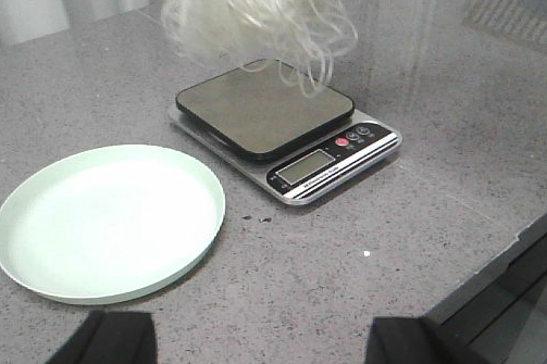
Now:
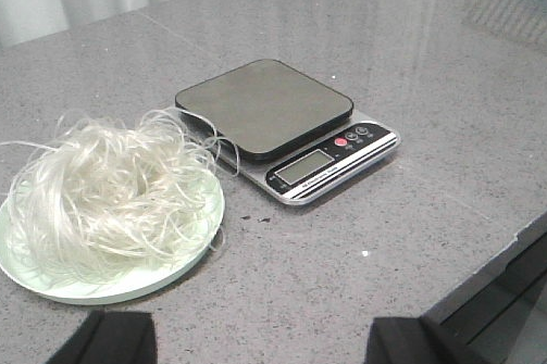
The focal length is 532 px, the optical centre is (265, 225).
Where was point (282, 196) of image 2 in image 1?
[283, 196]
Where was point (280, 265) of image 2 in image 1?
[281, 265]
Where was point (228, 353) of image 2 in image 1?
[229, 354]
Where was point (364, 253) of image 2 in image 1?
[366, 253]
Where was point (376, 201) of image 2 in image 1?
[377, 201]
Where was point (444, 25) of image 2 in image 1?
[445, 25]
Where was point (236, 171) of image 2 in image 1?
[237, 170]
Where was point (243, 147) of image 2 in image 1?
[244, 147]
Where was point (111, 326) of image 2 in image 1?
on the gripper
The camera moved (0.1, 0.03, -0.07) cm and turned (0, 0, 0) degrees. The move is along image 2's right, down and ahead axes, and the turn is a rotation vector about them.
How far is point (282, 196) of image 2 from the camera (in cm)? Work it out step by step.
In image 1: (283, 196)
Lens distortion: small
Corrected for the turn = (283, 196) rotated by (0, 0, 0) degrees = (283, 196)
Parallax in x = 283 - 282 = 1 px, too small to triangulate
Depth by eye ≈ 44.2 cm
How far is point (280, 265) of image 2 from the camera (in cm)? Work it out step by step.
In image 1: (281, 265)
Lens distortion: small
Corrected for the turn = (281, 265) rotated by (0, 0, 0) degrees = (281, 265)
Parallax in x = 281 - 280 = 1 px, too small to triangulate
Depth by eye ≈ 41.3 cm
